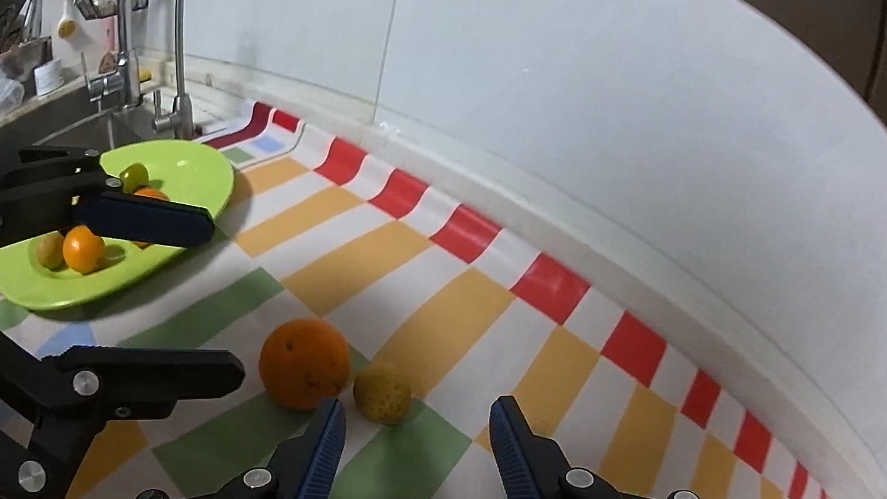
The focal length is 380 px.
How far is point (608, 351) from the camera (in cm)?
23.1
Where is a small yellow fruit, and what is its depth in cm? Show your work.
Position in the image: (382, 392)
Edges: (353, 388), (411, 400)
Size in the image = sqrt((411 - 353)^2 + (400 - 388)^2) = 59 px
Physical size ≈ 2.6 cm
Distance = focal length * physical size / size in the image = 380 * 2.6 / 59 = 16.7 cm
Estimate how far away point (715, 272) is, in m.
0.201
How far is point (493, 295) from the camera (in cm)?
24.9
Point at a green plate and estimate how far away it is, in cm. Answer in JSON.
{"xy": [190, 173], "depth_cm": 26.5}
